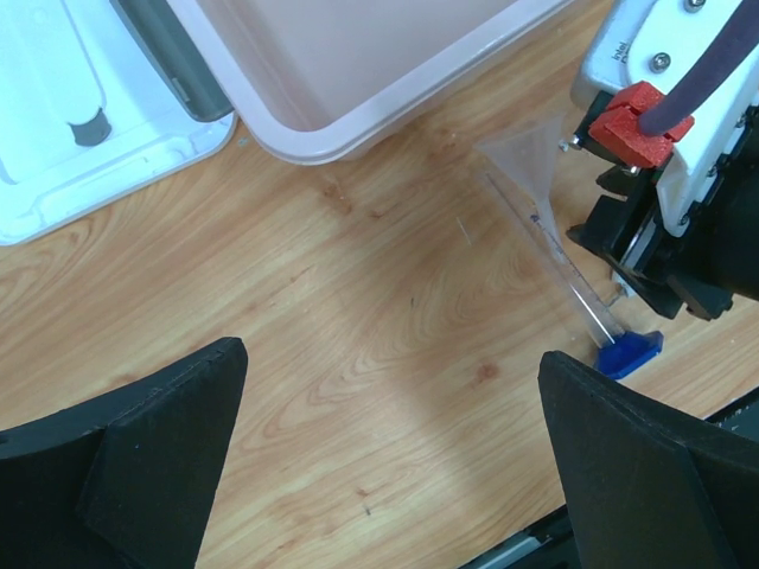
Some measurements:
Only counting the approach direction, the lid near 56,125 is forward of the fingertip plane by 25.0 centimeters.
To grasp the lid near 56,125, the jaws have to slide left.
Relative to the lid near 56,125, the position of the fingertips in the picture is lower.
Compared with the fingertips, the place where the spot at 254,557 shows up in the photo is lower.
